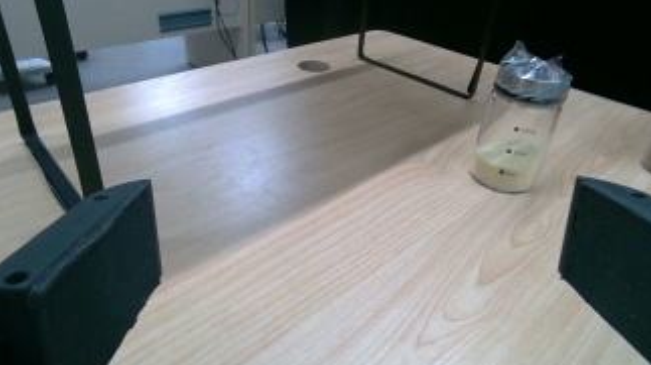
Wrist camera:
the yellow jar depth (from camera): 17.0 inches
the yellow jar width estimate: 2.8 inches
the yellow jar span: 5.4 inches
